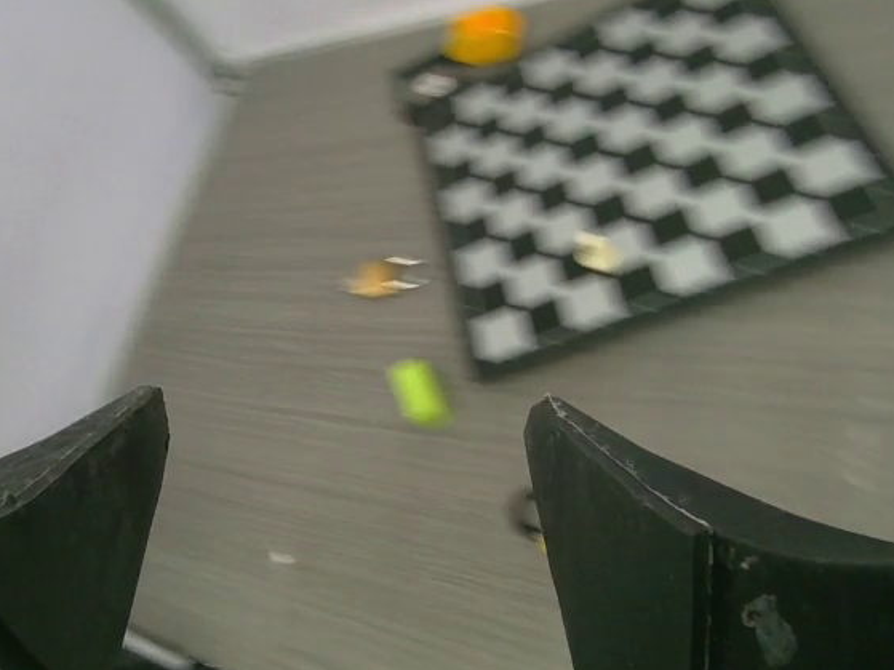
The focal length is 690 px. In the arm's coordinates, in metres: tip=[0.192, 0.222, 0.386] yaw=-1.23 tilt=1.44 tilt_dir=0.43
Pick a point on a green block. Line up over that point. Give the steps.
Green block: pixel (413, 382)
Spot straight below the gripper: (680, 621)
Gap right in the image ≈ -0.157 m
Gap up in the image ≈ 0.186 m
Image right, in the arm's axes = (cos(yaw), sin(yaw)) = (cos(-1.23), sin(-1.23)) = (0.334, -0.942)
Image up, in the arm's axes = (-sin(yaw), cos(yaw)) = (0.942, 0.334)
Move = gap right * image right + gap up * image up = -0.157 * (0.334, -0.942) + 0.186 * (0.942, 0.334) = (0.123, 0.210) m
Target = tip + move = (0.192, 0.222) + (0.123, 0.210) = (0.315, 0.432) m
Length of the move = sqrt(0.123^2 + 0.210^2) = 0.243 m
Lined up before the move (within 0.02 m)? 0.243 >= 0.02, so no
